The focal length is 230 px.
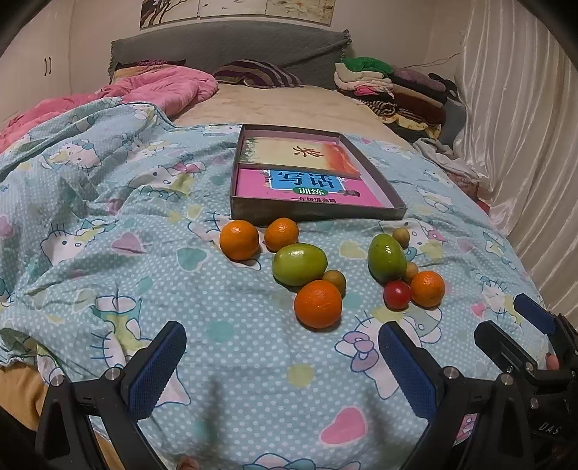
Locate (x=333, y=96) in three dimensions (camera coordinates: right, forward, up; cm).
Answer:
(29.3, 130.8, 91.5)

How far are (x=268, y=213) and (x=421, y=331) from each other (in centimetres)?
20.5

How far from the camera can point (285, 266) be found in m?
0.203

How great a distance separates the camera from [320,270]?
206 mm

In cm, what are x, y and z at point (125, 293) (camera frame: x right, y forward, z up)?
(-15.3, 17.3, -5.2)

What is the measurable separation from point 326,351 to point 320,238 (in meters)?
0.132

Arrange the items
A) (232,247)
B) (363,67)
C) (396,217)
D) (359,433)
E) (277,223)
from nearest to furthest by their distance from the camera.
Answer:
(359,433)
(232,247)
(277,223)
(396,217)
(363,67)

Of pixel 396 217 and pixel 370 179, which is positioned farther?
pixel 370 179

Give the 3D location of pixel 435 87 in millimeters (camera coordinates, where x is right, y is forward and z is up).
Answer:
(1189, 1337, 1240)

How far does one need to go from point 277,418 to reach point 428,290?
0.612ft

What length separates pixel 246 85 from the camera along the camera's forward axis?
129.3cm

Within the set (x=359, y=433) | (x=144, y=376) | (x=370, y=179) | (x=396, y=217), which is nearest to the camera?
(x=144, y=376)

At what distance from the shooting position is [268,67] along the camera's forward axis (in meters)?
1.289

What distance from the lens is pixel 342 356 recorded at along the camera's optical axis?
15.5 cm

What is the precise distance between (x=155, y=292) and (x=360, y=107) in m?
1.303

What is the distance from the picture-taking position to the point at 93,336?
120 millimetres

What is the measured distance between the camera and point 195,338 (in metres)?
0.147

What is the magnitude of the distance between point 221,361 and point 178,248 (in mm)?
108

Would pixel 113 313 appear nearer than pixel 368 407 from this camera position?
No

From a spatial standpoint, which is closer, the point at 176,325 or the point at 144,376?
the point at 144,376

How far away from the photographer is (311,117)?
2.364ft

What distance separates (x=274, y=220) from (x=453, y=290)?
0.771 ft

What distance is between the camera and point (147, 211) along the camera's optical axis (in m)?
0.236
